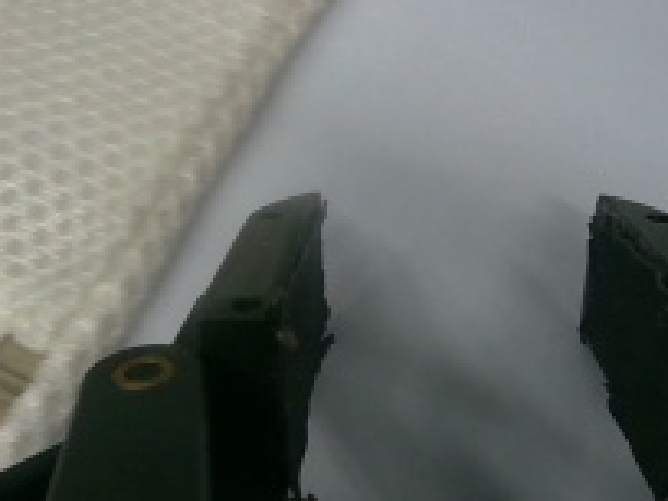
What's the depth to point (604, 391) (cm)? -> Around 10.7 cm
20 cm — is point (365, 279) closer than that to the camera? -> Yes
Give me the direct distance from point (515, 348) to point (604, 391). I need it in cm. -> Around 1.5 cm
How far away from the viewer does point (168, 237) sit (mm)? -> Around 119 mm
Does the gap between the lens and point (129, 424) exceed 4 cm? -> Yes
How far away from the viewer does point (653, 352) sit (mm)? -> Around 75 mm
